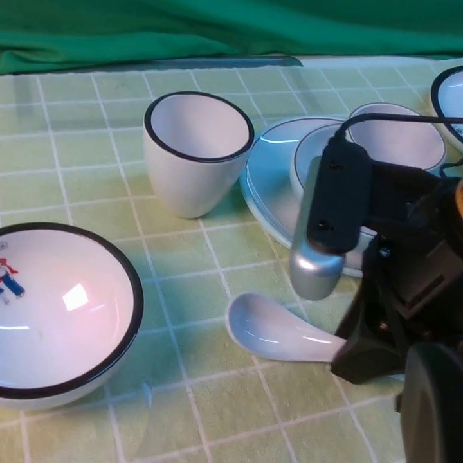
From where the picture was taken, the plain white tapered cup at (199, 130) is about 17 in away.
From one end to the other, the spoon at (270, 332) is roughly 3 in.
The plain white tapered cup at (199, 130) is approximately 3 in in width.
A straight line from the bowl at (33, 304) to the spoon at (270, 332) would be 6 in long.
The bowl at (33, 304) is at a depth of 14 in.
